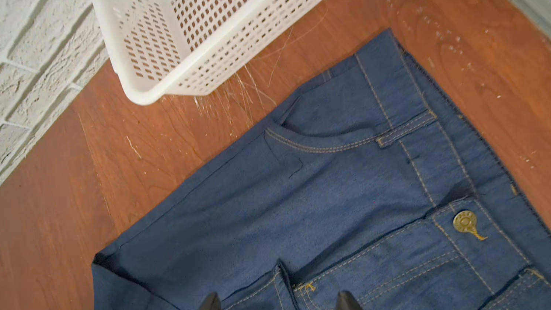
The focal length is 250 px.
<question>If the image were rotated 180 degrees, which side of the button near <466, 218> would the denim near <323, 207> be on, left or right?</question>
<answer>right</answer>
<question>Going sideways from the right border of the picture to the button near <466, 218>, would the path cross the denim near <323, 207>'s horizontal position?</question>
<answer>no</answer>
